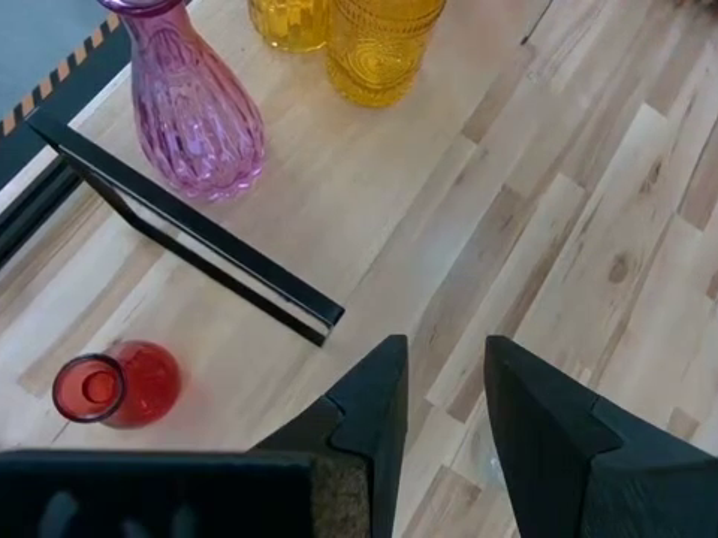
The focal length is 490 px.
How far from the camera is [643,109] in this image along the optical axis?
532mm

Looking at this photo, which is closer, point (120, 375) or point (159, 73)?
point (159, 73)

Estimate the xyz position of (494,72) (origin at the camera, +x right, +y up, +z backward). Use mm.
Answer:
(101, 146, -352)

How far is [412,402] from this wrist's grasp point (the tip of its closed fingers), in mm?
346

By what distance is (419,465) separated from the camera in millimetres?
426

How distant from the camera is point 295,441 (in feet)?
0.20

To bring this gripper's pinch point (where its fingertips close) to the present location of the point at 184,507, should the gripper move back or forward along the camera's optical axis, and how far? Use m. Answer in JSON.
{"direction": "back", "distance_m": 0.071}

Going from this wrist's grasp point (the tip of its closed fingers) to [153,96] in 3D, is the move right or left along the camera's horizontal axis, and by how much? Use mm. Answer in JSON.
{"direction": "left", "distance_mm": 115}

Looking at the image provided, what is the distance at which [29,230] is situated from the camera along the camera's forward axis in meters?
0.43

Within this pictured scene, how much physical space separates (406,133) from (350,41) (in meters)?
0.07

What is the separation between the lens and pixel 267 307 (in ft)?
1.44

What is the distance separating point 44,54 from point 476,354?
144.7cm

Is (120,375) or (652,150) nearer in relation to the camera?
(120,375)

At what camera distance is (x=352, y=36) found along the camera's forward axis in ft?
0.91

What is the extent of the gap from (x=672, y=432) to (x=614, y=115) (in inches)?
13.74

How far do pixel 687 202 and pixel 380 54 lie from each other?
1.412 ft

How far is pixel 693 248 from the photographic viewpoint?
499mm

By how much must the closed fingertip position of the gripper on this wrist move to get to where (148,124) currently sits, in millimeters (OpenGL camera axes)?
(-124, 91, -142)

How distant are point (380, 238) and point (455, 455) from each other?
0.763 feet

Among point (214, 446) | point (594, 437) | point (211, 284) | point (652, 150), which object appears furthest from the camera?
point (652, 150)

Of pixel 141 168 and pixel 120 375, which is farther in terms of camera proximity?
pixel 120 375

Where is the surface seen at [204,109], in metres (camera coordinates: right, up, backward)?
(-0.074, 0.077, -0.244)

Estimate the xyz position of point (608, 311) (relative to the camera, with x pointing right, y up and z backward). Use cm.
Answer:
(25.6, -4.4, -47.3)

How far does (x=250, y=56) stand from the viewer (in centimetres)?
33.4

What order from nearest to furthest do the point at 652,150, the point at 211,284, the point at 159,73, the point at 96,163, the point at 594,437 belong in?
the point at 594,437 → the point at 159,73 → the point at 96,163 → the point at 211,284 → the point at 652,150

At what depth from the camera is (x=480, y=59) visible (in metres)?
0.35

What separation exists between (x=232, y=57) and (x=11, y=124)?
1250mm
